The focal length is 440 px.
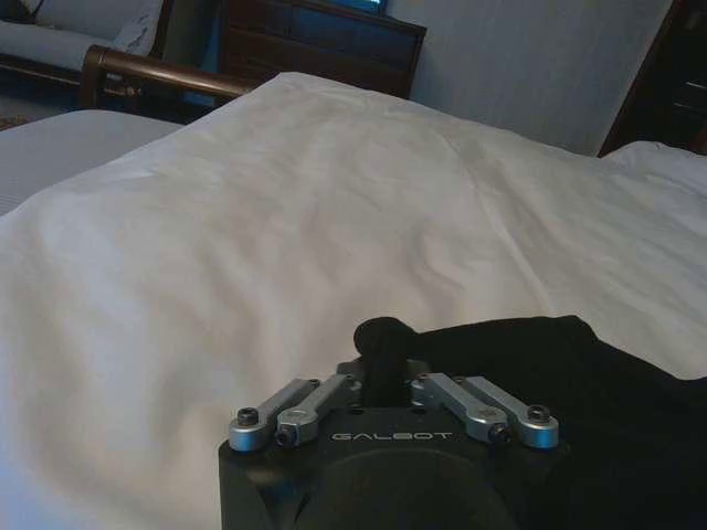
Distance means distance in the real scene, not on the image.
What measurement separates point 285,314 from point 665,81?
11.732 feet

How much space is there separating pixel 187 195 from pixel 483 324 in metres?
0.244

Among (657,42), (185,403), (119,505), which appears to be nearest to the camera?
(119,505)

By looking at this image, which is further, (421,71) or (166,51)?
(421,71)

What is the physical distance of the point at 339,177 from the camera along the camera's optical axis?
0.486 m

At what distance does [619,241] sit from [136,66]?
1.265 meters

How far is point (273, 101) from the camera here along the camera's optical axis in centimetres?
85.4

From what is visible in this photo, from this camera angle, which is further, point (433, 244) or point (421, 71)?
point (421, 71)

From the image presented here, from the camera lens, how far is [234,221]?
0.319 meters

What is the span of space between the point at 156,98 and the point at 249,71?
719 millimetres

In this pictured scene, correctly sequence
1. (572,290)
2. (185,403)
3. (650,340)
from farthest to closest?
(572,290) → (650,340) → (185,403)

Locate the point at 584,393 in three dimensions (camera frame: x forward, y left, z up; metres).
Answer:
(0.229, -0.121, -0.065)

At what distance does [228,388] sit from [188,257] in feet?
0.333

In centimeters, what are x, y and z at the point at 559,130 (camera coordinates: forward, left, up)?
(317.1, -149.0, 102.5)

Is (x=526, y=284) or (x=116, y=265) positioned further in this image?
(x=526, y=284)

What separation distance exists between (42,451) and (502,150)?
2.817 ft

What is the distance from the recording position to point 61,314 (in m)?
0.203

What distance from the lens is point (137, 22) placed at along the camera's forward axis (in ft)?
7.712

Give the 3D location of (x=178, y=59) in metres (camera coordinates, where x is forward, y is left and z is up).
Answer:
(2.460, 1.009, 1.205)

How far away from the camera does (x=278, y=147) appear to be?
55.2 centimetres

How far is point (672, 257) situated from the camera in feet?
1.620

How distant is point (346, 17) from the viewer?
240.4 cm

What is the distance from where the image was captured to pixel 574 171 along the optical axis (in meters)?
0.814
